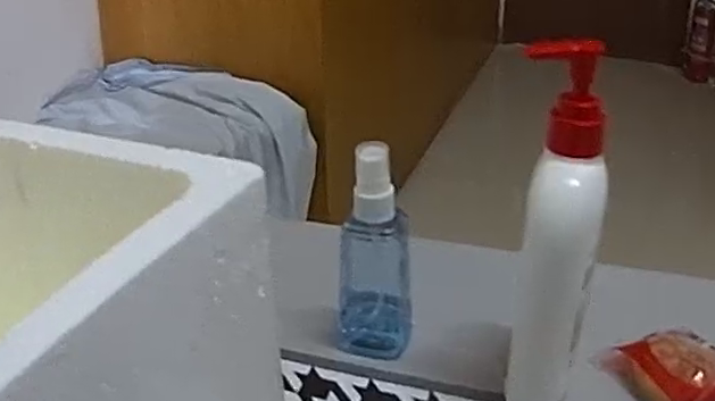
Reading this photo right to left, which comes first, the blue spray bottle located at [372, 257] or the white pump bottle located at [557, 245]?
the white pump bottle

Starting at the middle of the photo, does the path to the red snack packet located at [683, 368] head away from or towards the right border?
towards

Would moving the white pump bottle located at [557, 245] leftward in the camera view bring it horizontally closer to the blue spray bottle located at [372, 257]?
yes

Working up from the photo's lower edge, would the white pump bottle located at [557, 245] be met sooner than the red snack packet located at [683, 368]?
no

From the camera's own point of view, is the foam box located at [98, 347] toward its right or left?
left

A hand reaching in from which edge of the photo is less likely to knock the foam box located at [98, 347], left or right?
right

